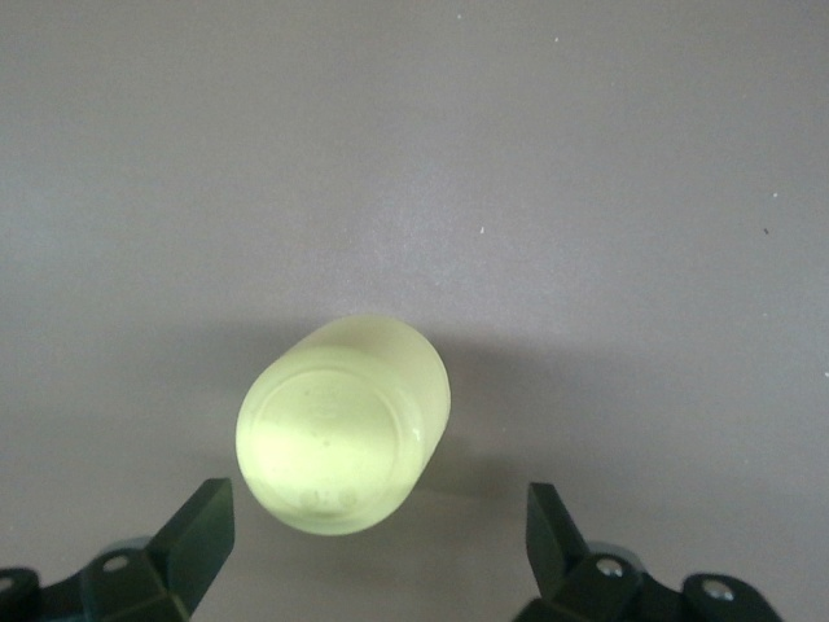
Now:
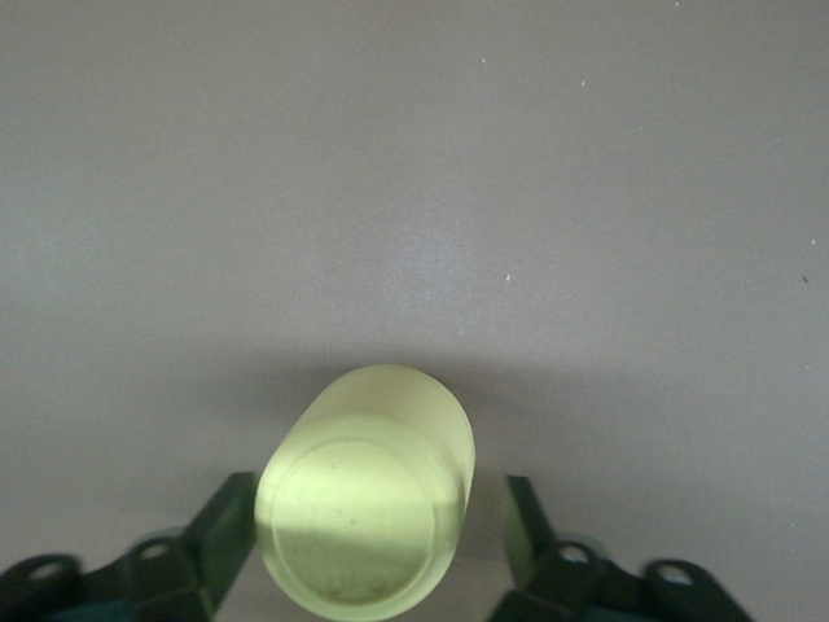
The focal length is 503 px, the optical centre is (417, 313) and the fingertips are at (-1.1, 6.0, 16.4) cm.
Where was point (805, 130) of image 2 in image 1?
[770, 84]
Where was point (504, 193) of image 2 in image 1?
[479, 148]
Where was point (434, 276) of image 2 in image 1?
[411, 229]
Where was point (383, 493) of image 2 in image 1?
[354, 417]
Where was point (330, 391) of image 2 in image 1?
[311, 337]
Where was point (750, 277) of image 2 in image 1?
[715, 229]
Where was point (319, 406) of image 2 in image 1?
[299, 345]
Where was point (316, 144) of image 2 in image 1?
[297, 102]
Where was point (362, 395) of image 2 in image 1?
[338, 337]
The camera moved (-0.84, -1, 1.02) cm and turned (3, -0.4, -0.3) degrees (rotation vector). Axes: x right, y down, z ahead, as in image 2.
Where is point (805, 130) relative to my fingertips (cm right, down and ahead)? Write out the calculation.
In image 1: (770, 84)
Lens distortion: small
Corrected for the turn = (770, 84) rotated by (-3, 0.4, 0.3) degrees = (769, 116)
Disparity in x = 769 − 805 = -36 px
Pixels from centre = 769 − 417 = 352 px
Depth = (focal length × move right − pixels from centre × move ahead) / disparity = (503 × (-0.84) − 352 × 1.02) / (-36) = (-422.52 − 359.04) / (-36) = -781.56 / (-36) = 21.7 cm
Right of the camera ≈ 16.9 cm
Down from the camera ≈ -8.0 cm
Offset = (right, down, depth) − fingertips = (16.9, -8.0, 21.7) − (-1.1, 6.0, 16.4) = (18.0, -14.0, 5.3) cm
If I closed now, would that point be between the fingertips? no
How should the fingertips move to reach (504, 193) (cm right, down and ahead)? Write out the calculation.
In image 1: (479, 148)
Lens distortion: small
Corrected for the turn = (479, 148) rotated by (-3, 0.4, 0.3) degrees = (482, 177)
Disparity in x = 482 − 504 = -22 px
Pixels from centre = 482 − 417 = 65 px
Depth = (focal length × move right − pixels from centre × move ahead) / disparity = (503 × (-0.84) − 65 × 1.02) / (-22) = (-422.52 − 66.3) / (-22) = -488.82 / (-22) = 22.2 cm
Right of the camera = (x − centre x) × depth / focal length = (504 − 417) × 22.2 / 503 = 3.8 cm
Down from the camera = (y − centre y) × depth / focal length = (193 − 313) × 22.2 / 503 = -5.3 cm
Offset = (right, down, depth) − fingertips = (3.8, -5.3, 22.2) − (-1.1, 6.0, 16.4) = (4.9, -11.3, 5.8) cm
If I closed now, would that point be between the fingertips? no
